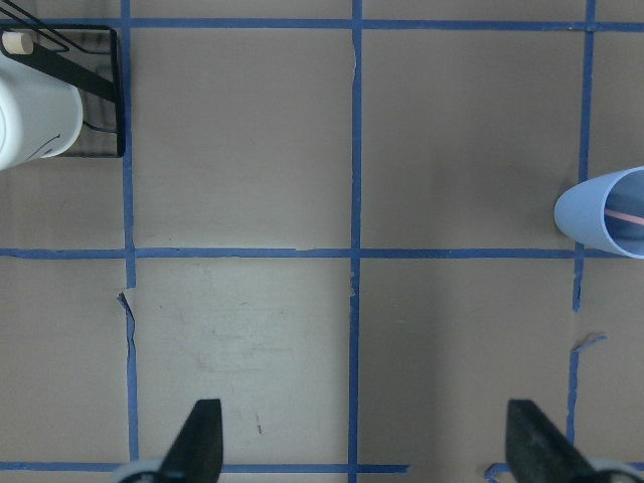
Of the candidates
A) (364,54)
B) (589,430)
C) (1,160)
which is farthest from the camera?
(589,430)

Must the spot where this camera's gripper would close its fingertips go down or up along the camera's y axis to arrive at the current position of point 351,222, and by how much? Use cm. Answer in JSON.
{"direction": "up", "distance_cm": 7.9}

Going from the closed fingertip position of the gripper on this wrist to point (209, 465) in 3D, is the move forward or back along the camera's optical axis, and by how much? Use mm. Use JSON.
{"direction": "back", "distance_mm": 28}

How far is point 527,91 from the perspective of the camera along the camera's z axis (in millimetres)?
491

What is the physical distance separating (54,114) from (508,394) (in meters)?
0.521

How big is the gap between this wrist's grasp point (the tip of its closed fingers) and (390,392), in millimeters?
374

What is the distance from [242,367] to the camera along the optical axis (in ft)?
1.674

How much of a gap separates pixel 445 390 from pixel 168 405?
304 mm

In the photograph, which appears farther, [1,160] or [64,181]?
[64,181]

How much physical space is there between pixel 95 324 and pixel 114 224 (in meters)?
0.111

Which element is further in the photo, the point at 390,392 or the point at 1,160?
the point at 390,392

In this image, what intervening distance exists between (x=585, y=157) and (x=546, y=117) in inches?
2.35

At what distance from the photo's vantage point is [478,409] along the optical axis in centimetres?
51.5

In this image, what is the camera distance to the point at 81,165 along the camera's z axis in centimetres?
49.3

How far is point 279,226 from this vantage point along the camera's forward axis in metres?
0.499

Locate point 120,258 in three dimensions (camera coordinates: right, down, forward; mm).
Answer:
(-219, 16, 500)

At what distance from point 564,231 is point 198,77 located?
415 mm

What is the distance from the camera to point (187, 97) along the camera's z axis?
48.8 cm

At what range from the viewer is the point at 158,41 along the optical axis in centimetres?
48.4

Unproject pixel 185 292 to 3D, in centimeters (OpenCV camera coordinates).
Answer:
(-15.0, 5.3, 50.4)

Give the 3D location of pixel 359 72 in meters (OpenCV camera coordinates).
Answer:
(0.037, -0.178, 0.488)

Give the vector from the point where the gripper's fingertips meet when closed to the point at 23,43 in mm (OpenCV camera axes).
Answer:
(-209, -188, 143)

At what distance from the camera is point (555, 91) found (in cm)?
49.1

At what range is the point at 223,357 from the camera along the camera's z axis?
50.9 centimetres

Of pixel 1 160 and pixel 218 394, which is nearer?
pixel 1 160

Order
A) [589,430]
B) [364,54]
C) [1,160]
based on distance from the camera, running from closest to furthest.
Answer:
[1,160], [364,54], [589,430]

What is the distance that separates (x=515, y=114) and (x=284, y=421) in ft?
1.359
